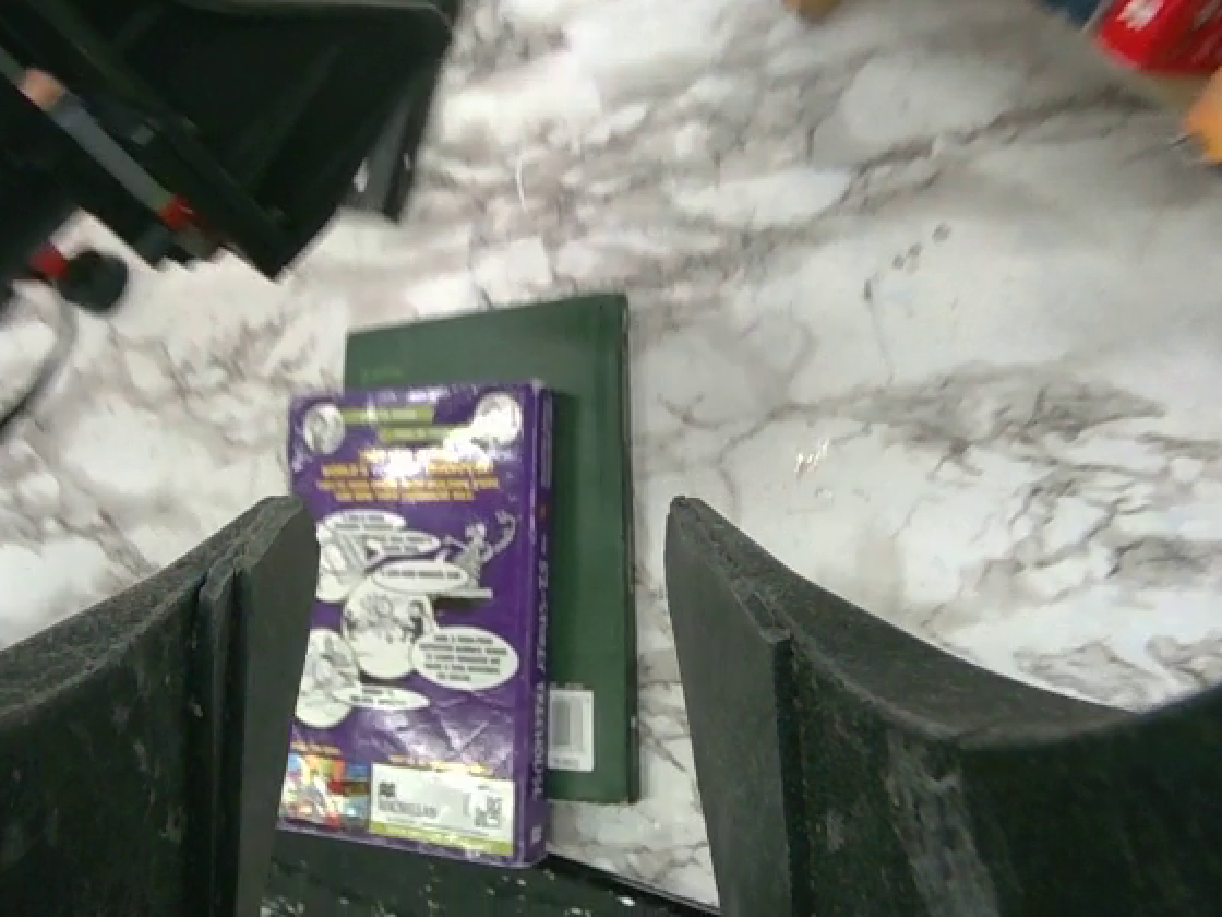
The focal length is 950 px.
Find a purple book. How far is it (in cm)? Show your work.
Location: (422, 463)
Endpoints: (413, 850), (421, 390)
Span in pixels = √((421 − 413)² + (850 − 390)²) = 460 px
Actual span ≈ 19.5 cm
Depth = focal length × actual span / span in pixels = 950 × 19.5 / 460 = 40.3 cm
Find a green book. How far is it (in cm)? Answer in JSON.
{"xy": [557, 343], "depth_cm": 43.1}
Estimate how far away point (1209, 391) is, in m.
0.321
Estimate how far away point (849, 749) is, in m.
0.064
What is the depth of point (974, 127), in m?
0.375
